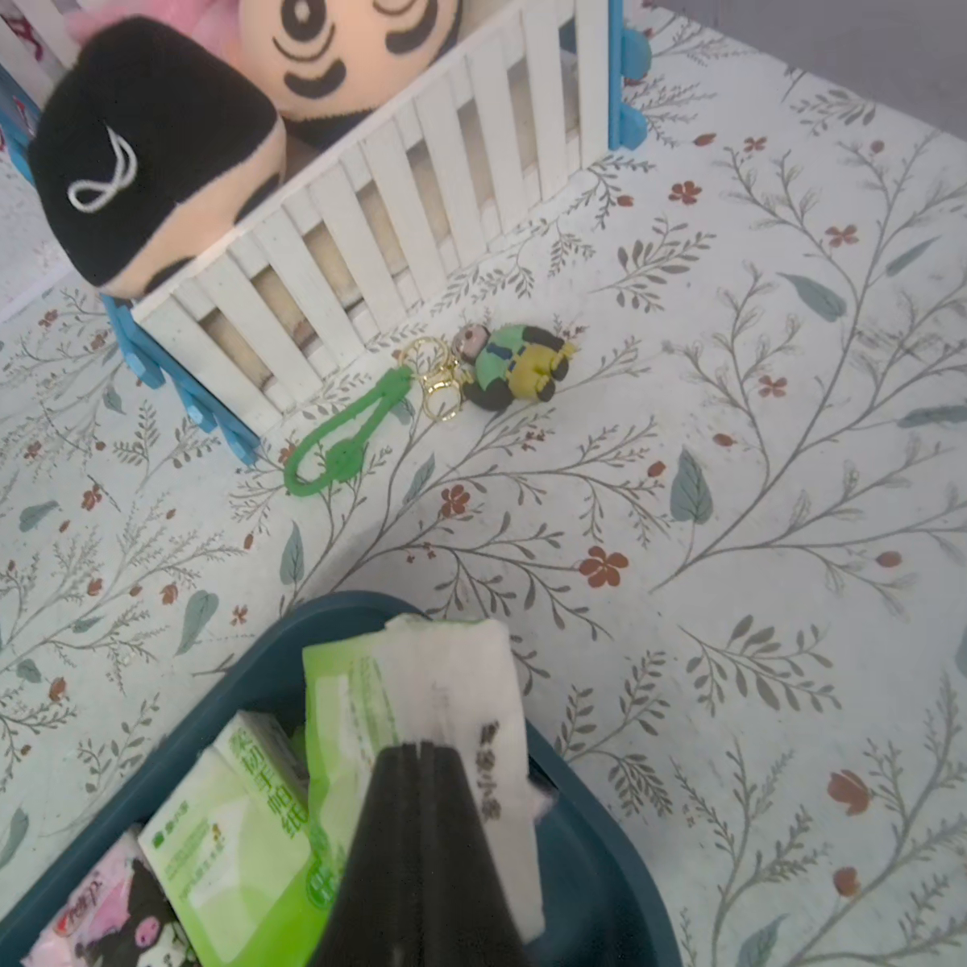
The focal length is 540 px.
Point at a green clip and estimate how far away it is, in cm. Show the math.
Location: (346, 458)
Opposite edges: (288, 490), (404, 398)
Span in the image = sqrt((404 - 288)**2 + (490 - 398)**2) = 148 px
Real span ~ 8.1 cm
Depth = focal length * real span / span in the image = 540 * 8.1 / 148 = 29.6 cm
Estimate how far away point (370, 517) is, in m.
0.285
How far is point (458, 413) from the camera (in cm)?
29.4
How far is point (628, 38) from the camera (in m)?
0.286
